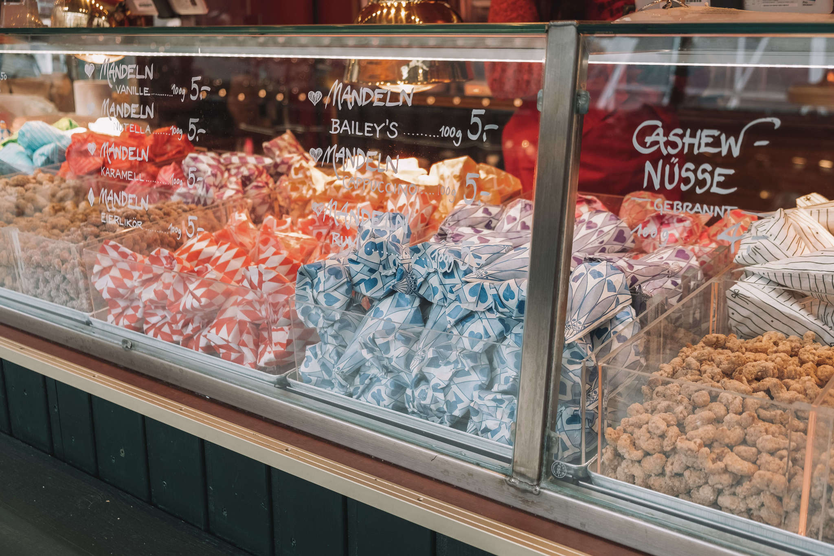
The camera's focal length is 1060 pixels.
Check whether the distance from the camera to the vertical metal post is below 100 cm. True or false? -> False.
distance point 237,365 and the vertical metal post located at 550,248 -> 59 cm.
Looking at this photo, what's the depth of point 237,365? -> 167 cm.
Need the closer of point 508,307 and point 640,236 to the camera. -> Point 508,307.
